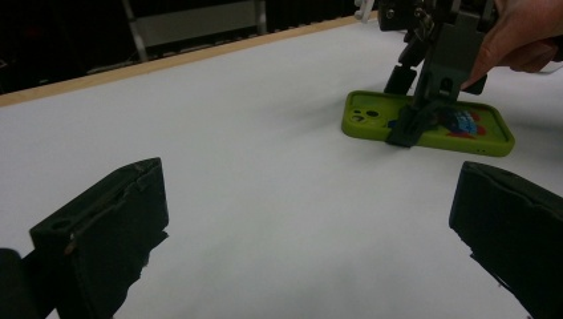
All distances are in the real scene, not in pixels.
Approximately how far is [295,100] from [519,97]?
262mm

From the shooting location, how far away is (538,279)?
0.06 m

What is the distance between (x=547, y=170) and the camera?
0.792 ft

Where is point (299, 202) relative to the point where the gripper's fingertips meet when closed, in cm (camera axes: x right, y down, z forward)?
(0.4, 2.6, 10.4)

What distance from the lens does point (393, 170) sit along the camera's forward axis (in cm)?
24.1

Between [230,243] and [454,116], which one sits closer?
[230,243]

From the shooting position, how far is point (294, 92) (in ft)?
1.14

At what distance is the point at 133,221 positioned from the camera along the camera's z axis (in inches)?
2.76

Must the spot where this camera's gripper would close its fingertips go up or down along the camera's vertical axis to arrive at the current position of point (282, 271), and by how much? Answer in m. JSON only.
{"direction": "down", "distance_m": 0.062}

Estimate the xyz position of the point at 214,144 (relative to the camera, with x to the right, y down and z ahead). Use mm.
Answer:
(-62, -14, 272)

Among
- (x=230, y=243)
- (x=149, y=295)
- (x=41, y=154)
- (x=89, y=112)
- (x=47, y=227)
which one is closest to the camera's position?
(x=47, y=227)

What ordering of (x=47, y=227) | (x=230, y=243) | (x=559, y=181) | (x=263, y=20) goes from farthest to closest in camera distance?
(x=263, y=20) → (x=559, y=181) → (x=230, y=243) → (x=47, y=227)

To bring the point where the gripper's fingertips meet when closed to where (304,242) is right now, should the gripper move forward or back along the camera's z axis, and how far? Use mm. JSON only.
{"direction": "forward", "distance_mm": 78}

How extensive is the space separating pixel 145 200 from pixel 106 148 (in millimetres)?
234

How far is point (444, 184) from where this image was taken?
0.753 ft

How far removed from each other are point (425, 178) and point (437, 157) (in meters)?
0.03

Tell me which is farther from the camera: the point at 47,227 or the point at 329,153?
the point at 329,153

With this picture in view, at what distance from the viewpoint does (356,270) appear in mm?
175

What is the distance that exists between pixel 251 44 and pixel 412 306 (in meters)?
0.50

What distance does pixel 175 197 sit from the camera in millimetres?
222

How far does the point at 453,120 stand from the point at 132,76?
0.40 m

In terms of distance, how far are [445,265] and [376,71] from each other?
28.4 centimetres

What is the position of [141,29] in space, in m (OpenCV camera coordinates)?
(-0.744, -0.692, 1.530)

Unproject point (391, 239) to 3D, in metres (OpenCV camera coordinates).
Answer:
(0.074, 0.054, 0.191)

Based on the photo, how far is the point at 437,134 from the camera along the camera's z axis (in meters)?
0.26

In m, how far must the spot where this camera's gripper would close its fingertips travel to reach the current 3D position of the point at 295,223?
0.10

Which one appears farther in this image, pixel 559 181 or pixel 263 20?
pixel 263 20
